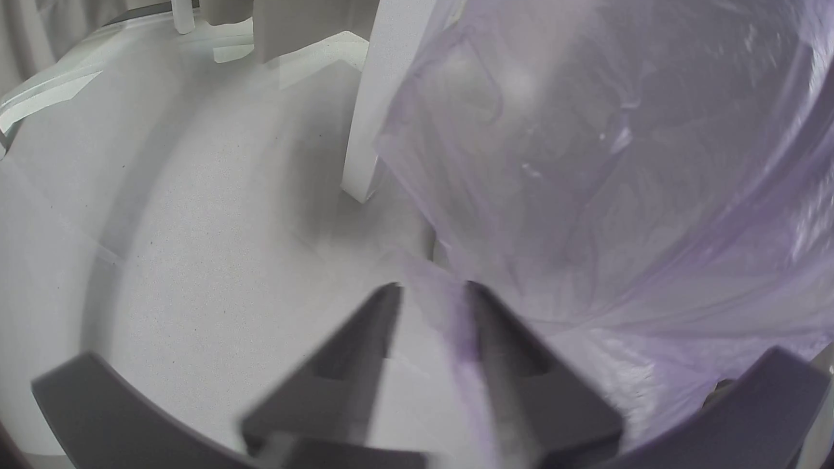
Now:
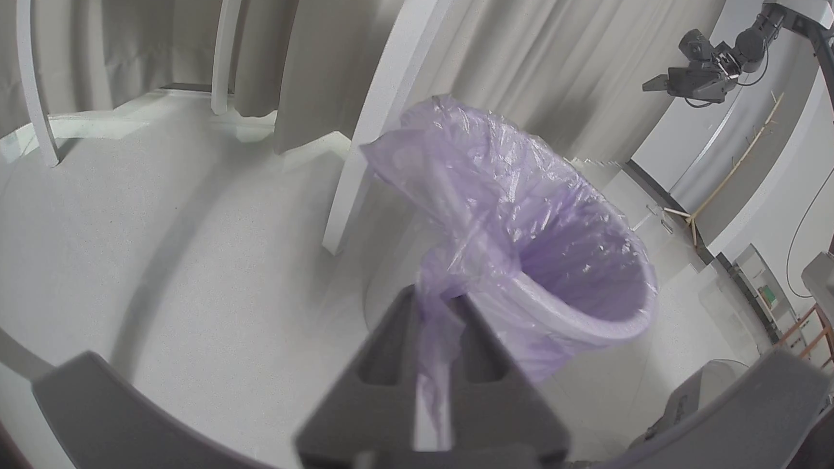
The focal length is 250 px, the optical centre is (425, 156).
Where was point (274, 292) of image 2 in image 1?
[274, 279]
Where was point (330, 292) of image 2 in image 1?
[365, 265]
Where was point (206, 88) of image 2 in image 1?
[168, 5]
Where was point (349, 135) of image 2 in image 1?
[366, 33]
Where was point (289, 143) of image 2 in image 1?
[277, 49]
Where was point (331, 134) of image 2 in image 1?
[338, 35]
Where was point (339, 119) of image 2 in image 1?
[350, 10]
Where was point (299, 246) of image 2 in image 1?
[306, 195]
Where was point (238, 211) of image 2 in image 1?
[209, 153]
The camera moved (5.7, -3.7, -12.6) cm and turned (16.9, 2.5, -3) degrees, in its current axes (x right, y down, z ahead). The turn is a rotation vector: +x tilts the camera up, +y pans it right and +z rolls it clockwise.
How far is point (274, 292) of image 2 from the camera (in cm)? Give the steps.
Same point in image 1: (274, 279)
Lens distortion: too large to triangulate
Depth ≈ 23.9 cm
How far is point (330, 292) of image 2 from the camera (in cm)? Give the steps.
Same point in image 1: (365, 265)
Lens distortion: too large to triangulate
Depth ≈ 27.3 cm
